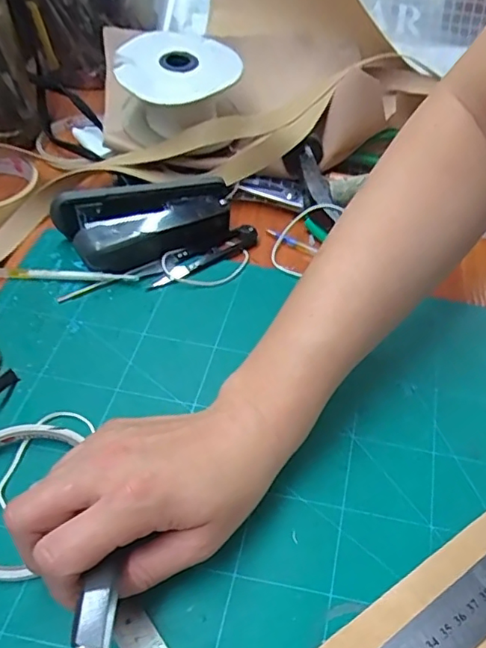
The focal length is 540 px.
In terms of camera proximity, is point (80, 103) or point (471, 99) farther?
point (80, 103)

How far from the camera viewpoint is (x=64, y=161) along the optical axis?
0.518m

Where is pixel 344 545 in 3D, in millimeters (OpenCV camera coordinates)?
(55, 121, 272)

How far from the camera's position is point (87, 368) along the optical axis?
0.361 metres

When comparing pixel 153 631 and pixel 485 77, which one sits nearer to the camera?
pixel 153 631

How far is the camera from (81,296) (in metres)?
0.408

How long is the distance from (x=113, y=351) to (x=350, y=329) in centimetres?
16.3

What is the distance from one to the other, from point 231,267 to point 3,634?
0.286 metres

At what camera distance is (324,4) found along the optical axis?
0.548m

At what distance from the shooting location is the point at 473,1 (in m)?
0.566

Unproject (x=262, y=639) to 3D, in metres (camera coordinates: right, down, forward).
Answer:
(0.010, 0.154, 0.239)

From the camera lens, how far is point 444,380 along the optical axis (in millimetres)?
354

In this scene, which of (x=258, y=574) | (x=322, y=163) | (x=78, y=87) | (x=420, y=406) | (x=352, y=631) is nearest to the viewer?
(x=352, y=631)

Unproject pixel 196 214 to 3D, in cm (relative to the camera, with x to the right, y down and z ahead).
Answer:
(-3.2, -7.6, 43.6)

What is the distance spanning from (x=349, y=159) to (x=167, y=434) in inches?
13.54

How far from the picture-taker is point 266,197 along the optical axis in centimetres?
48.6

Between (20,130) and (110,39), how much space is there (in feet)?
0.385

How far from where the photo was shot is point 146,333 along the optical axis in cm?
38.3

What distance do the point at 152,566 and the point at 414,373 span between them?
21.2 centimetres

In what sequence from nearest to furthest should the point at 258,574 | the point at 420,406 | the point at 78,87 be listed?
1. the point at 258,574
2. the point at 420,406
3. the point at 78,87

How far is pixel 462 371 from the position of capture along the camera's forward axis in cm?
36.0

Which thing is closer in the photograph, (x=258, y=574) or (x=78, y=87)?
(x=258, y=574)

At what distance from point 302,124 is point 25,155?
8.90 inches
